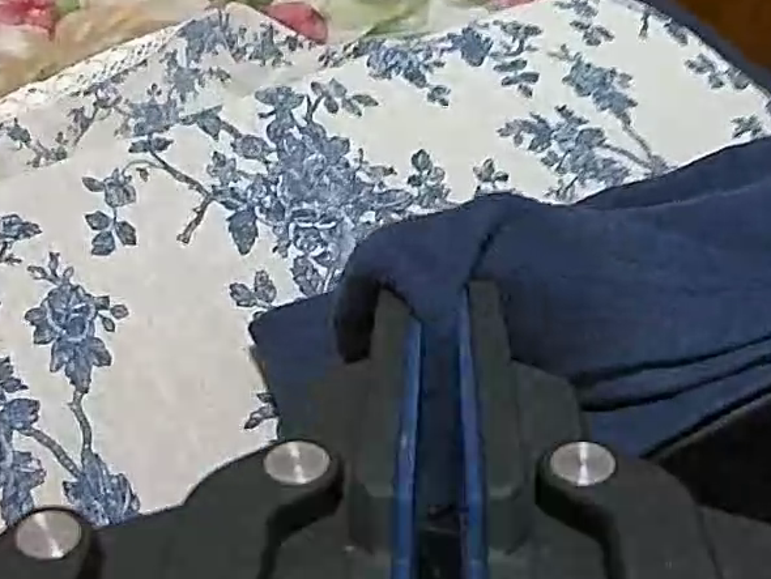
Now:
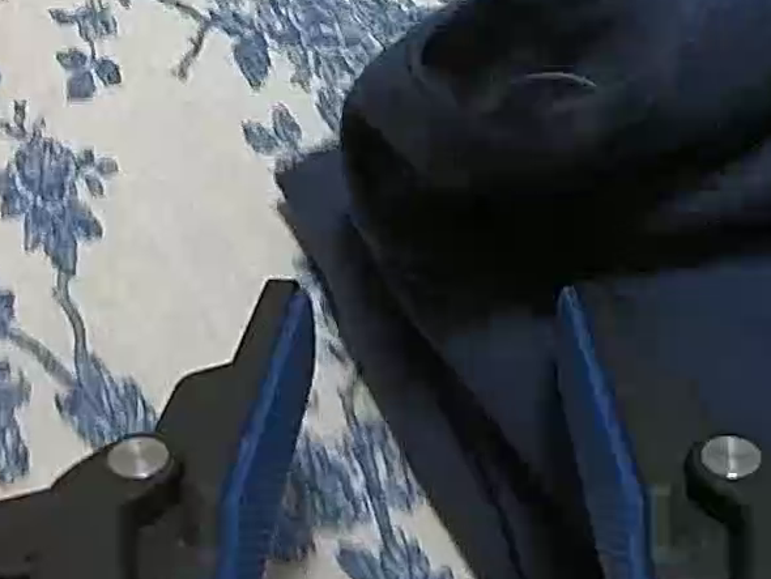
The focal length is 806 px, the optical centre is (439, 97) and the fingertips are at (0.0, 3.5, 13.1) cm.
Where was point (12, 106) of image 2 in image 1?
[47, 255]
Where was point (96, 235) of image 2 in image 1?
[106, 364]
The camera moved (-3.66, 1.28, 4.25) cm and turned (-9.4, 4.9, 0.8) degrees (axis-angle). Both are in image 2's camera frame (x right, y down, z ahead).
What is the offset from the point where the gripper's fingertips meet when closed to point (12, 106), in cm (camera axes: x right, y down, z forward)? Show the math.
In image 1: (47, 255)
Lens distortion: too large to triangulate
Depth ~ 19.0 cm
Right of the camera ~ -11.2 cm
Down from the camera ~ 0.2 cm
From the fingertips = (right, down, depth) - fingertips = (-11.2, 0.2, 19.0) - (0.0, 3.5, 13.1) = (-11.2, -3.3, 5.9) cm
Between the fingers? no
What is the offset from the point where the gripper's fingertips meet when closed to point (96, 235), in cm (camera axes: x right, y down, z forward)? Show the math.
In image 1: (106, 364)
Lens distortion: too large to triangulate
Depth ~ 17.3 cm
Right of the camera ~ -8.0 cm
Down from the camera ~ 3.2 cm
From the fingertips = (right, down, depth) - fingertips = (-8.0, 3.2, 17.3) - (0.0, 3.5, 13.1) = (-8.0, -0.3, 4.2) cm
Between the fingers? no
